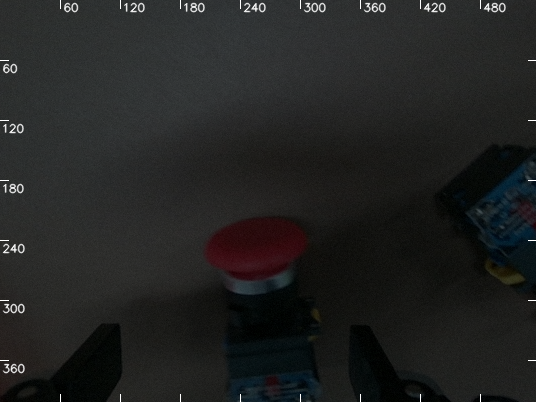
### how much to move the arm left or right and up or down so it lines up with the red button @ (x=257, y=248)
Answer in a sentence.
I'd say 0.009 m to the right and 0.041 m up.

